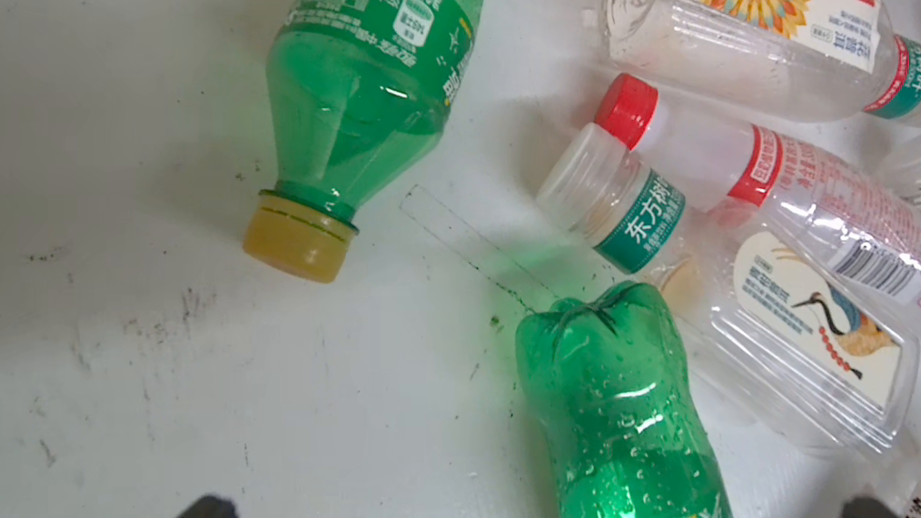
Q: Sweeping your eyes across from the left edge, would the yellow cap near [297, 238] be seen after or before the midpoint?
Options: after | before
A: before
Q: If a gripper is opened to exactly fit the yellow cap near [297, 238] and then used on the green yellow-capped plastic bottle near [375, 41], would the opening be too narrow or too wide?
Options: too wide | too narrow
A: too narrow
